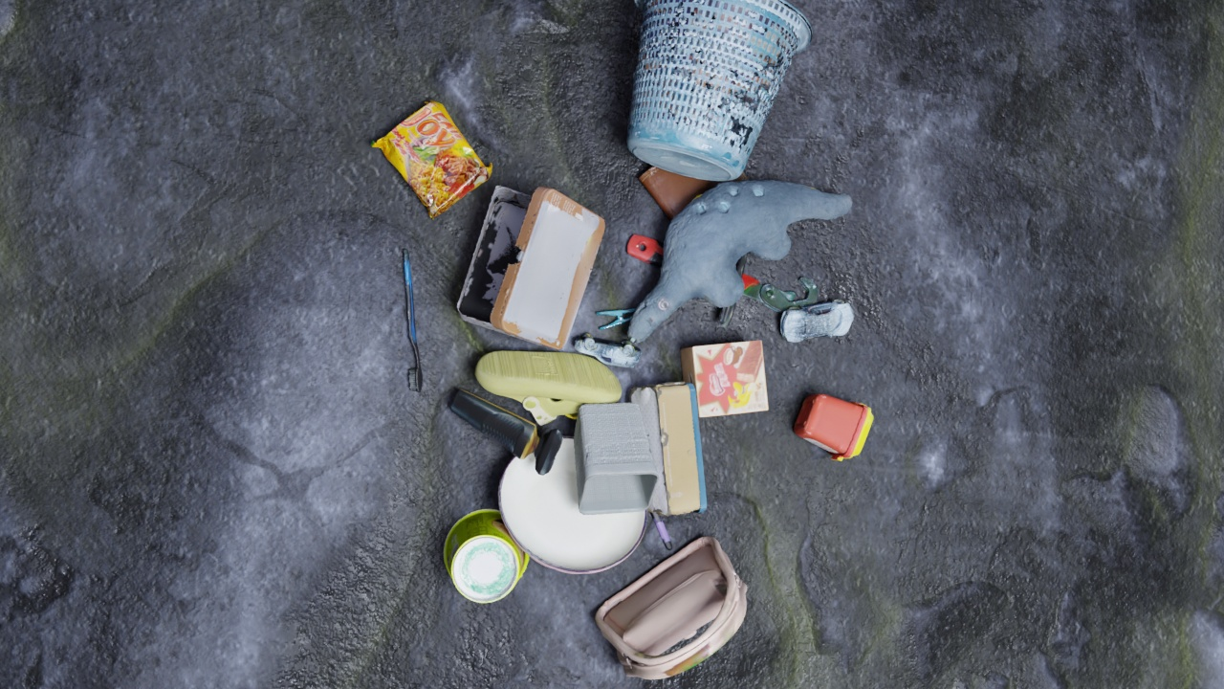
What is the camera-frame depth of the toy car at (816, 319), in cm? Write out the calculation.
Edge pixels: (779, 326), (854, 316)
Actual size parallel to the image plane ≈ 10.3 cm
Size in pixels = √((854 - 779)² + (326 - 316)²) = 76 px
Focal length ≈ 880 px
Distance from the camera = focal length · actual size / size in pixels = 880 · 10.3 / 76 = 119.3 cm
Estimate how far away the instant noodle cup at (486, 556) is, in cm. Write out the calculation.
Edge pixels: (457, 521), (507, 596)
Actual size parallel to the image plane ≈ 11.2 cm
Size in pixels = √((507 - 457)² + (596 - 521)²) = 90 px
Distance from the camera = focal length · actual size / size in pixels = 880 · 11.2 / 90 = 109.5 cm
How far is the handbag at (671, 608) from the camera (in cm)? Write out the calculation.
Edge pixels: (618, 658), (739, 576)
Actual size parallel to the image plane ≈ 17.7 cm
Size in pixels = √((739 - 618)² + (658 - 576)²) = 146 px
Distance from the camera = focal length · actual size / size in pixels = 880 · 17.7 / 146 = 106.7 cm
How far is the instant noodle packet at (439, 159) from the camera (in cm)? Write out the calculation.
Edge pixels: (403, 120), (464, 196)
Actual size parallel to the image plane ≈ 12.8 cm
Size in pixels = √((464 - 403)² + (196 - 120)²) = 97 px
Distance from the camera = focal length · actual size / size in pixels = 880 · 12.8 / 97 = 116.1 cm
